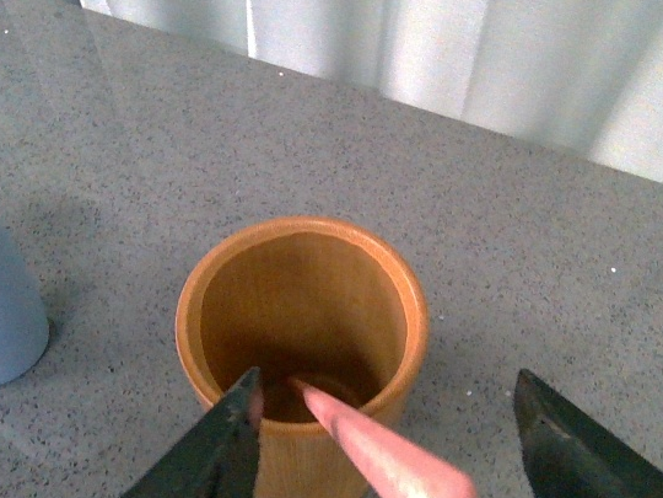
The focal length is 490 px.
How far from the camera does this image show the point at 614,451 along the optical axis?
0.072 metres

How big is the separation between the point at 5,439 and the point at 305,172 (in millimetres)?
256

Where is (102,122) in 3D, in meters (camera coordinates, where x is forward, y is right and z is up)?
(0.419, -0.193, 0.107)

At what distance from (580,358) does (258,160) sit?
0.270 meters

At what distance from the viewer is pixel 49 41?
1.639 ft

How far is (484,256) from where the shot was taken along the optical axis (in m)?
0.338

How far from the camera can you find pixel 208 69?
1.572 feet

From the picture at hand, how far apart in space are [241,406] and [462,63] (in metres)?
0.394

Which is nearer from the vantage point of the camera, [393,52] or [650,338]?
[650,338]

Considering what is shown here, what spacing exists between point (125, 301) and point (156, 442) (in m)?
0.094

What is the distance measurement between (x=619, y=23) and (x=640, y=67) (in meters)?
0.035

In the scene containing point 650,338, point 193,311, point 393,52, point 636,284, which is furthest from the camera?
point 393,52

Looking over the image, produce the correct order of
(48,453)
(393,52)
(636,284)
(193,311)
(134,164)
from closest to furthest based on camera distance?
(193,311) < (48,453) < (636,284) < (134,164) < (393,52)

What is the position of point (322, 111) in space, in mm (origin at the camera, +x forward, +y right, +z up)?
(443, -8, 123)

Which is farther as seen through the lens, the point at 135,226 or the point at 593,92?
the point at 593,92

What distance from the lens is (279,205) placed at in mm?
361

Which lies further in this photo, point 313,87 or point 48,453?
point 313,87

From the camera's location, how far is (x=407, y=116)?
1.452 feet

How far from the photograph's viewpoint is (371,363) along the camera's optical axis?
22.0cm

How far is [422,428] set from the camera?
0.257m

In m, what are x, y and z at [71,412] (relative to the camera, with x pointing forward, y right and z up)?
(0.254, -0.137, -0.086)

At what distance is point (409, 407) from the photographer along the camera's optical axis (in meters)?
0.265

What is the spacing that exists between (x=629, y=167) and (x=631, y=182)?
0.067 ft
